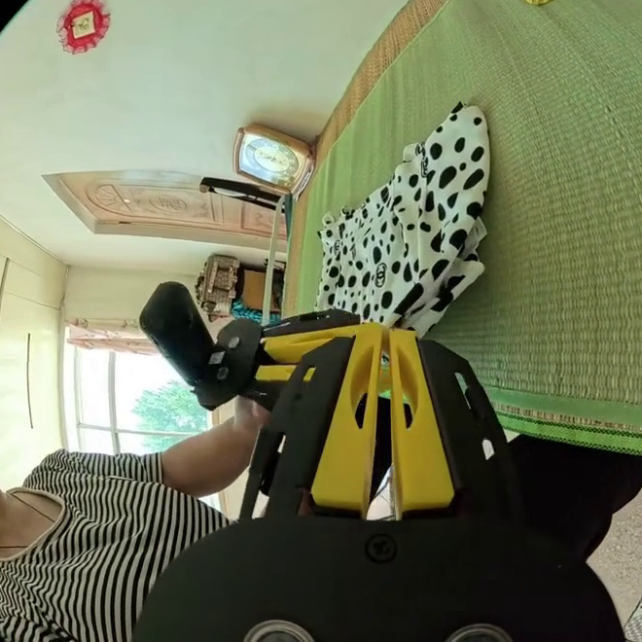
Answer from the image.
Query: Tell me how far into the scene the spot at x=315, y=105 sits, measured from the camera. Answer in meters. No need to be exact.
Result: That's 0.86 meters.
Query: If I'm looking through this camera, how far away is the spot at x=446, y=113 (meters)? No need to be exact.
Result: 0.29 meters or so.
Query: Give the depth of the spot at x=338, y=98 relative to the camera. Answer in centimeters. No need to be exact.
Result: 81 centimeters.
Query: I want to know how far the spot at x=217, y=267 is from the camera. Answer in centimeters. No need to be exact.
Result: 244 centimeters from the camera.
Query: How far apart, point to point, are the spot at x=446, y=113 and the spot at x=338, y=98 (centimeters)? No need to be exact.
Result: Approximately 75 centimeters.
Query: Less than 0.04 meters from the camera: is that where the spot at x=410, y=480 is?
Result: No.
